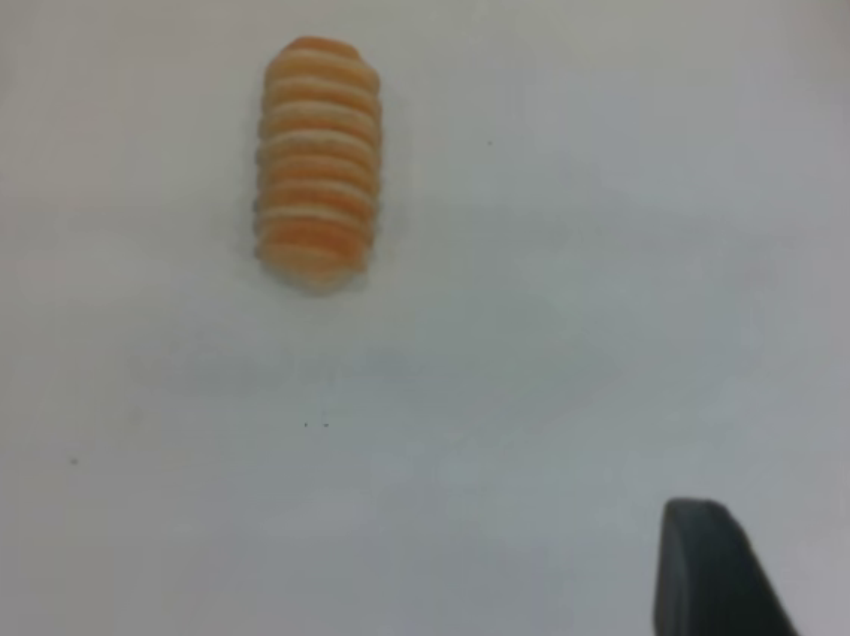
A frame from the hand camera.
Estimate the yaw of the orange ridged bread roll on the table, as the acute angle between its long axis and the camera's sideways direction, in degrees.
89 degrees

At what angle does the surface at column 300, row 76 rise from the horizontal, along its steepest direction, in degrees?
6 degrees

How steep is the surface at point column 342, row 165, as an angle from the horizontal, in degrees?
20 degrees

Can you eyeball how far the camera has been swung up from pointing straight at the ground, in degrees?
27 degrees

